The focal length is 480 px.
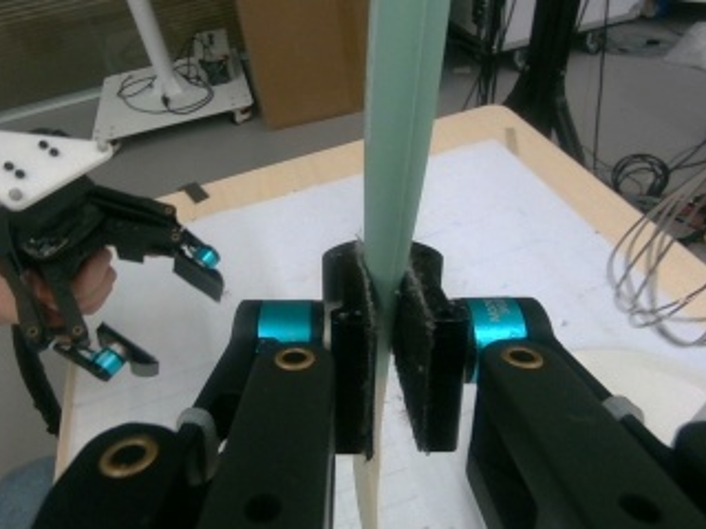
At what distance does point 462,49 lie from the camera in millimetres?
2223

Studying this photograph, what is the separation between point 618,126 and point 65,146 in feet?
6.15

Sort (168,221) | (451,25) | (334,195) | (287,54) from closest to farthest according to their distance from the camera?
(168,221), (334,195), (287,54), (451,25)

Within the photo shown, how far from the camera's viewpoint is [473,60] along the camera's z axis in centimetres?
217.5

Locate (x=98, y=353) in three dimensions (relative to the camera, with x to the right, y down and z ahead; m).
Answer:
(-0.144, 0.050, 0.262)

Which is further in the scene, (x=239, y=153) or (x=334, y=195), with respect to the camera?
(x=239, y=153)

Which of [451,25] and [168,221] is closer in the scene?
[168,221]

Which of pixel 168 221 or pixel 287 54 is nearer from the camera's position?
pixel 168 221

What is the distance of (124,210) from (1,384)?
4.002 feet

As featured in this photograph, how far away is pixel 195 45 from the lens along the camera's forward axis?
83.49 inches

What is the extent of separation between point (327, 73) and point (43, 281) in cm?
170.4

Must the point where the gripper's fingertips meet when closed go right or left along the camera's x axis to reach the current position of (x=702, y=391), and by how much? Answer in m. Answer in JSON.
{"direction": "right", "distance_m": 0.238}

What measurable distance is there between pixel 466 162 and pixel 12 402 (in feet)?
4.05

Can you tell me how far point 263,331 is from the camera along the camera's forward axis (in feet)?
0.27

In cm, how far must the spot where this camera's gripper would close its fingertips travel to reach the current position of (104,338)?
21.4

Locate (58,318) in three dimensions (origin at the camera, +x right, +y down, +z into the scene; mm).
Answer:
(-172, 32, 270)

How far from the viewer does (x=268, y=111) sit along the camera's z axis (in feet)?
6.11

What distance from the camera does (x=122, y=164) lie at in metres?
1.85

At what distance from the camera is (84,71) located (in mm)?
2261

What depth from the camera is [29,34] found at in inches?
82.29

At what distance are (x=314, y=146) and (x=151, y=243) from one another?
1.54 m

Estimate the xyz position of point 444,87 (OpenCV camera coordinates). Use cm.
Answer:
(38.3, -75.0, 203.7)

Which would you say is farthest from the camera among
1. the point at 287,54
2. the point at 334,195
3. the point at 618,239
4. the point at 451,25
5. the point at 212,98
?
the point at 451,25

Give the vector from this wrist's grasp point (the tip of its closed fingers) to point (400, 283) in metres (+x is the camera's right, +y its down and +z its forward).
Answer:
(0.006, -0.003, -0.020)

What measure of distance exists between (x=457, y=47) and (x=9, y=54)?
2070 mm

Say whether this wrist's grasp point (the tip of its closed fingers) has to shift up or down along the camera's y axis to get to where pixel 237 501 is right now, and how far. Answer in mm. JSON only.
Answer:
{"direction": "down", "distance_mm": 17}

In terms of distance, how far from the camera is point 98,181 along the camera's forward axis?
69.64 inches
